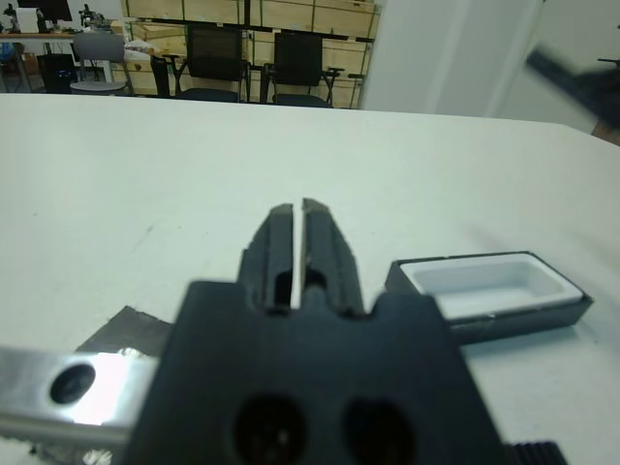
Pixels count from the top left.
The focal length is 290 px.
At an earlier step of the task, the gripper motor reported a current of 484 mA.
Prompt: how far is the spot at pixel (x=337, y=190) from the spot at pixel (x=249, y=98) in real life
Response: 243.5 cm

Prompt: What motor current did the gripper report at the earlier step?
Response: 484 mA

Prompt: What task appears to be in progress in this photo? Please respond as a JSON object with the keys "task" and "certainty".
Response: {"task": "tabletop manipulation with a gripper", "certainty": "moderate"}

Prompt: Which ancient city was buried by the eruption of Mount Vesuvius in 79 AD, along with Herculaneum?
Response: The ancient city of Pompeii was buried by that eruption.

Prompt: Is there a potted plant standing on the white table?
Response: No, there is not.

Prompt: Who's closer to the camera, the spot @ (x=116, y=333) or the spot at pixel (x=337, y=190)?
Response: the spot @ (x=116, y=333)

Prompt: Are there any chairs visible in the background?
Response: Yes, several chairs are visible in the background.

